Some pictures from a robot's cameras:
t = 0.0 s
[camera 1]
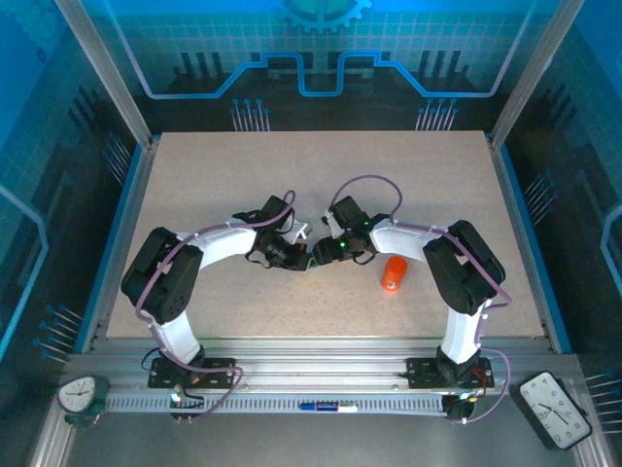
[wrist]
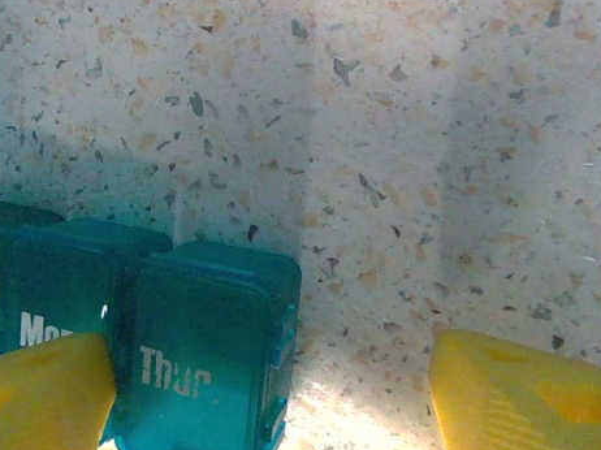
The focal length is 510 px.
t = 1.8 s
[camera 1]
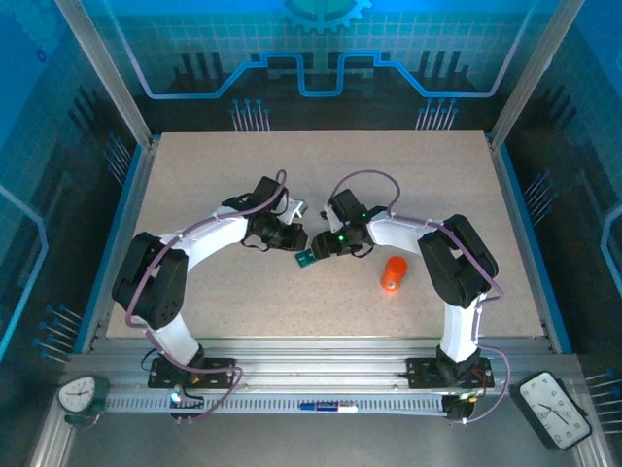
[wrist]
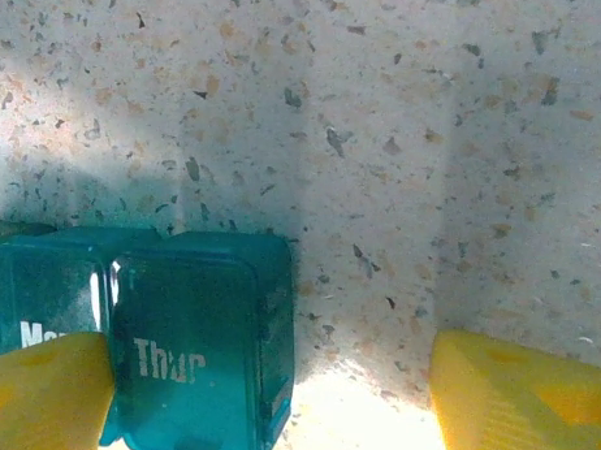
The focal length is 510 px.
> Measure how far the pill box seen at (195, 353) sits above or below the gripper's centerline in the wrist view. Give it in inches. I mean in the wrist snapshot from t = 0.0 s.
It's 0.2 inches up.
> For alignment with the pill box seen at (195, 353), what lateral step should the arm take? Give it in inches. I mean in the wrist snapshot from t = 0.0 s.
Should be 0.5 inches to the left.
